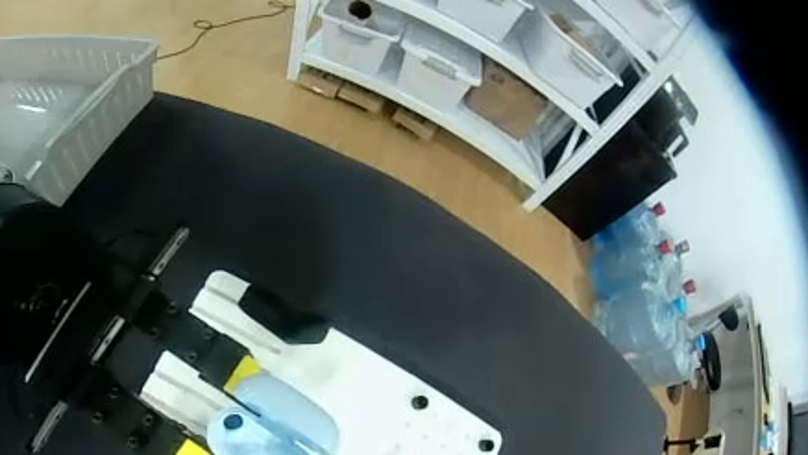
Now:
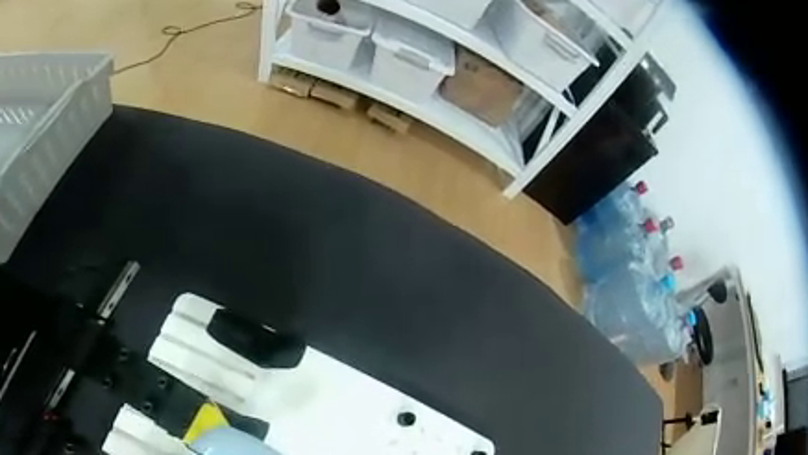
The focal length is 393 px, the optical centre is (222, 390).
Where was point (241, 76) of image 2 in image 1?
[270, 73]
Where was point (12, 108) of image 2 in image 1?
[52, 87]
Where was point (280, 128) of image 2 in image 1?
[306, 127]
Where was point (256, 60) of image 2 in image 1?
[285, 58]
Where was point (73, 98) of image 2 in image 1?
[118, 82]
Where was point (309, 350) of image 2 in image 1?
[332, 331]
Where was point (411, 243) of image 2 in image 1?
[431, 240]
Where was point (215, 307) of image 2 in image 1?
[246, 285]
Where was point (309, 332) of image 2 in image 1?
[333, 314]
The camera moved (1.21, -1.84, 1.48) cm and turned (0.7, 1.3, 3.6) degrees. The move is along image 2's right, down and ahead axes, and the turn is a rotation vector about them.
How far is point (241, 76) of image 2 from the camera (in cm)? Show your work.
Match in image 1: (270, 73)
Lens distortion: too large to triangulate
Depth ≈ 126.6 cm
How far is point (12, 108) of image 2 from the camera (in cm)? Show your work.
Match in image 1: (52, 87)
Lens distortion: too large to triangulate
Depth ≈ 34.9 cm
